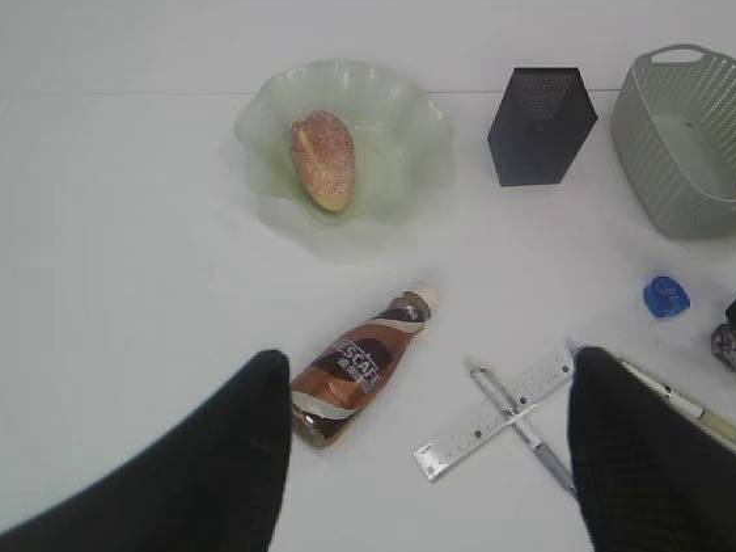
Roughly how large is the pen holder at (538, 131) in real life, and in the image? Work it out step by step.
Real span ≈ 12.4 cm
Edges: (542, 68), (542, 184)
Apparent span = 184 − 68 = 116 px
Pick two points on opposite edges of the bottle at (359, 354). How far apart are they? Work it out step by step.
Real span ≈ 5.1 cm
Edges: (342, 336), (386, 381)
Apparent span = √((386 − 342)² + (381 − 336)²) = 63 px
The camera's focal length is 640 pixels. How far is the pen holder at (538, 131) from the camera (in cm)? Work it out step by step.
Distance from the camera = focal length × real span ÷ apparent span = 640 × 12.4 ÷ 116 = 68.4 cm
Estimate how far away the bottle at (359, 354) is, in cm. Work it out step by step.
Distance from the camera = focal length × real span ÷ apparent span = 640 × 5.1 ÷ 63 = 51.8 cm
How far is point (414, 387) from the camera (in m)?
0.569
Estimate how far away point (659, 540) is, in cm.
8.0
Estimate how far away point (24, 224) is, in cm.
59.3
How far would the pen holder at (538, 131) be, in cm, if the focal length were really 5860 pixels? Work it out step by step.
Distance from the camera = focal length × real span ÷ apparent span = 5860 × 12.4 ÷ 116 = 626.4 cm
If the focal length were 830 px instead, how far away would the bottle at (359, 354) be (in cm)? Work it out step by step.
Distance from the camera = focal length × real span ÷ apparent span = 830 × 5.1 ÷ 63 = 67.2 cm
